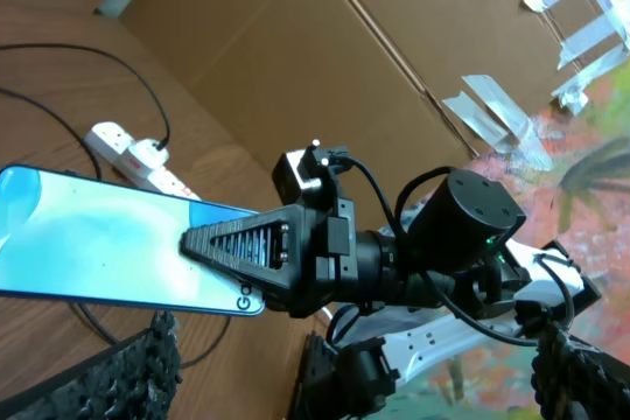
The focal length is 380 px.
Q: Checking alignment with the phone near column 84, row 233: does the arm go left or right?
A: The answer is left.
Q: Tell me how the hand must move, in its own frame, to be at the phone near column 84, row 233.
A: Shift 15.9 cm left, 3.5 cm down and 11.7 cm forward.
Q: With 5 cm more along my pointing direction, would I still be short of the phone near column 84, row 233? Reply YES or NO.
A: YES
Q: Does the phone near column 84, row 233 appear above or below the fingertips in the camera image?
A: The phone near column 84, row 233 appears above the fingertips in the camera image.
